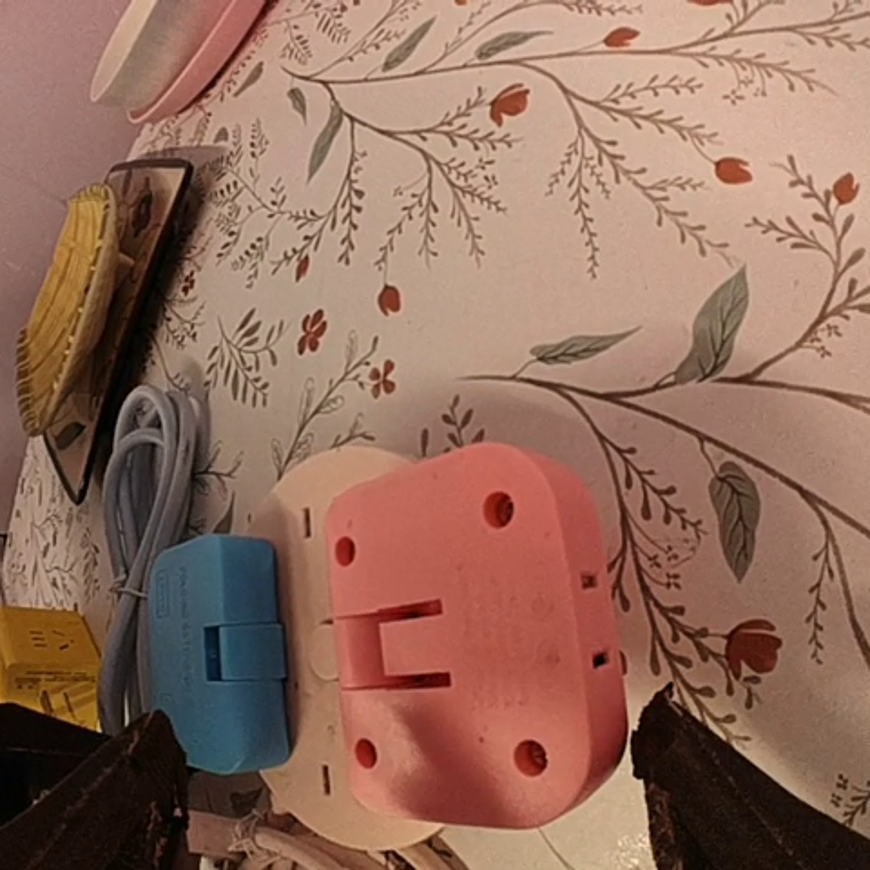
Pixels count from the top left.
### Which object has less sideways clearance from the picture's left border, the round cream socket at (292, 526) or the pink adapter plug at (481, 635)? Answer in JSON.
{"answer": "the round cream socket"}

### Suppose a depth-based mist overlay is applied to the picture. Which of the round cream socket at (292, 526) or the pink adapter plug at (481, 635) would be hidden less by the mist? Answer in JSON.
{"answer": "the pink adapter plug"}

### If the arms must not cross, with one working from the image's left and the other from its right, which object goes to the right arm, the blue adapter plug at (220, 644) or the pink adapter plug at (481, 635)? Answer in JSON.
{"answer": "the pink adapter plug"}

